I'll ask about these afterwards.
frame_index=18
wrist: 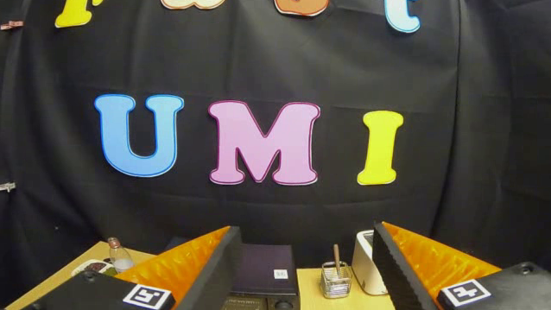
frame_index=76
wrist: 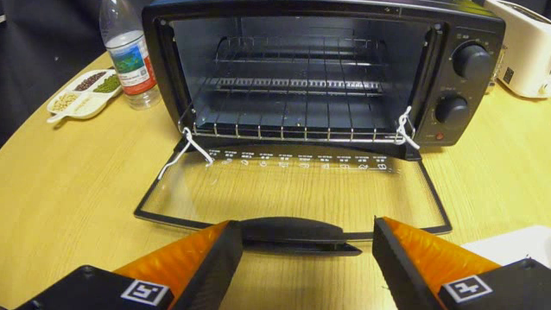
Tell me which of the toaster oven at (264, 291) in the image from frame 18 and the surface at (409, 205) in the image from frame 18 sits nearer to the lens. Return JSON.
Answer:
{"value": "toaster oven at (264, 291) in the image from frame 18"}
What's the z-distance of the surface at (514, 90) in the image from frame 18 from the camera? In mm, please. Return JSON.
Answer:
{"value_mm": 738}
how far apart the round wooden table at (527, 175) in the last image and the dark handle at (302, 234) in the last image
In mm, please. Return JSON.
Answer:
{"value_mm": 300}
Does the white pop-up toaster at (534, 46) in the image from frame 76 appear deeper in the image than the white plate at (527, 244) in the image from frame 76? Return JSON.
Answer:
{"value": true}
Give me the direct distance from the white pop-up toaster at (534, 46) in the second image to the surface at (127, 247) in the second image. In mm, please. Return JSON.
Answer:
{"value_mm": 657}
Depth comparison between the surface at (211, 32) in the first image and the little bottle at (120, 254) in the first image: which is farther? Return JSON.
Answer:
{"value": "surface at (211, 32) in the first image"}
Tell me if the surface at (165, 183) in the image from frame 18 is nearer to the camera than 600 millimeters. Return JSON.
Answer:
{"value": false}
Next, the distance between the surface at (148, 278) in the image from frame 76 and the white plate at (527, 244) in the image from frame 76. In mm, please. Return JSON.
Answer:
{"value_mm": 329}
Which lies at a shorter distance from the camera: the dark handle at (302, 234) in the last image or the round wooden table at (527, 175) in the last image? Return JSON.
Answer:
{"value": "dark handle"}
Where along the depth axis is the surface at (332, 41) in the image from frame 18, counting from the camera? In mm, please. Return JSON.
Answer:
{"value_mm": 921}
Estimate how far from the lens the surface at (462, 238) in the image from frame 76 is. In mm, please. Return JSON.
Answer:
{"value_mm": 223}
